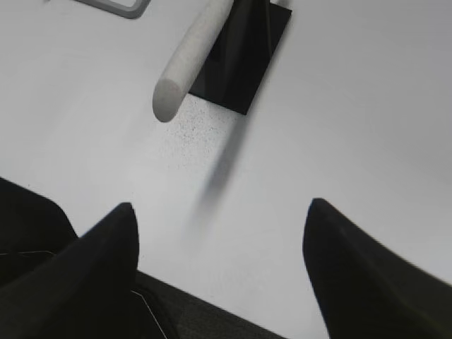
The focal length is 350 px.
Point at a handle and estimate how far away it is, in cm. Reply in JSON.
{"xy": [176, 80], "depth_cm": 21.4}
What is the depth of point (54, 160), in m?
0.344
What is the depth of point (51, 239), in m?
0.313
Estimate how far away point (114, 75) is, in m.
0.383
